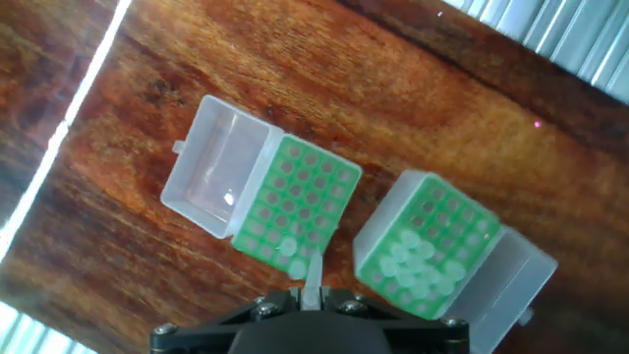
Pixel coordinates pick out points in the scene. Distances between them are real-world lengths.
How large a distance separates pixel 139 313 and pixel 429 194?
0.40 metres

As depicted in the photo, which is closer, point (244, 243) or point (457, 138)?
point (244, 243)

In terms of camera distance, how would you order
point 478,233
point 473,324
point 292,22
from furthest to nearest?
point 292,22
point 473,324
point 478,233

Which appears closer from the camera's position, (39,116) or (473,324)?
(473,324)

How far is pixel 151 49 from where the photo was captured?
548 mm

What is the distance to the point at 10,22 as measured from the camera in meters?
0.55

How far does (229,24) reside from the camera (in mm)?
544

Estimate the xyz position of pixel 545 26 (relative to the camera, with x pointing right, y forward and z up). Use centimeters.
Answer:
(27.8, 54.2, 17.8)

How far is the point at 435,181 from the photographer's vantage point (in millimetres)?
424

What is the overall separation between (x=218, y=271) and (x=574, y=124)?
47.9 centimetres

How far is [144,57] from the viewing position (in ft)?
1.80

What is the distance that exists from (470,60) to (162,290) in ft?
1.58

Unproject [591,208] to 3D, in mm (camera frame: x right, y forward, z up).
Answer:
(340, 555, -45)

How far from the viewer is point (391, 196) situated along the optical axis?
52.3 cm

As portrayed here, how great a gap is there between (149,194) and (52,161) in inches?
5.02

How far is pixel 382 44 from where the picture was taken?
54.3 cm

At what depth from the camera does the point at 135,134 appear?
0.56m

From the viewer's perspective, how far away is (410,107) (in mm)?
548

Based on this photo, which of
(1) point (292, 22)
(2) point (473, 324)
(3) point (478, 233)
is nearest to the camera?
(3) point (478, 233)

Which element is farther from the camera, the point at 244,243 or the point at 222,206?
the point at 222,206

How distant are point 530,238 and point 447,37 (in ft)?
0.88

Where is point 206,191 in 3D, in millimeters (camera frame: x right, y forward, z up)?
(-131, 528, -22)

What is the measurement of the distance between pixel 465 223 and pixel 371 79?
0.22 m
